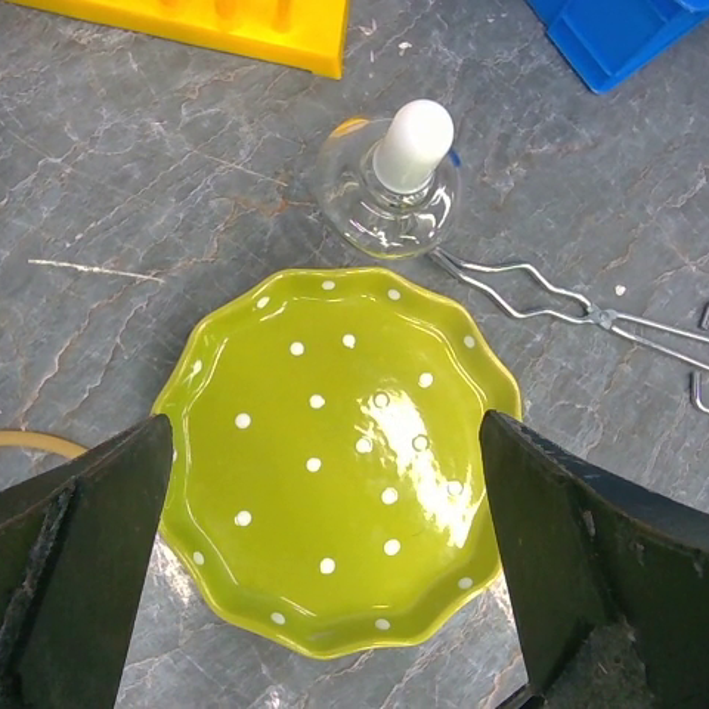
What direction should the gripper shift laterally to get farther from the blue divided bin at (607, 37)?

left

Does pushing the gripper 20 inches ahead make its fingertips undershoot the blue divided bin at (607, 37)? Write 1 for yes and 0 for no.

0

